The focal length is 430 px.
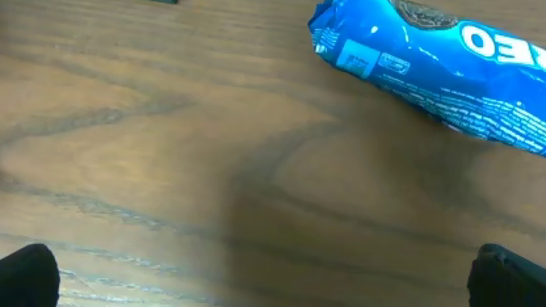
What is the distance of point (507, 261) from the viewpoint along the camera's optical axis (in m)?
0.086

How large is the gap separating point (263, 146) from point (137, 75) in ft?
0.254

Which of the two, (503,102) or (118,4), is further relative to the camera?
(118,4)

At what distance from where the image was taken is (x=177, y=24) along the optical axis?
23.3cm

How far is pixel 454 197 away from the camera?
0.214 m

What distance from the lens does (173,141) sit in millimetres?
213

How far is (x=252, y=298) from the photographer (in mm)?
194

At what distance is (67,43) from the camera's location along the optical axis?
224 millimetres

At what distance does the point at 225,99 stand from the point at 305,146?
48mm

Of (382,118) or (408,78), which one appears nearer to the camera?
(408,78)

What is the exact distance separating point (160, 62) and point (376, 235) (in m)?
0.141

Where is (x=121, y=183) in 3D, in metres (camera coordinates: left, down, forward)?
(0.073, 0.014, 0.205)

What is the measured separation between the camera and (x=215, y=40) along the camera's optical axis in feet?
0.760

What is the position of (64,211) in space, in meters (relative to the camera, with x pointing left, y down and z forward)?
(0.098, 0.027, 0.199)

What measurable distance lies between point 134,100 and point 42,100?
4.7cm

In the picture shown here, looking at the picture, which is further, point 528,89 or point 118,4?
point 118,4

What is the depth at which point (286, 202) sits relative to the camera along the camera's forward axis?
0.207m

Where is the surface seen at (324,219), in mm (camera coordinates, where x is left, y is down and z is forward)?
(-25, 31, 206)

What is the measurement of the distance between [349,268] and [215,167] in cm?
7.9

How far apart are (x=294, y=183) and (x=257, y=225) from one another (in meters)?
0.027

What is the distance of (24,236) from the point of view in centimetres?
19.4
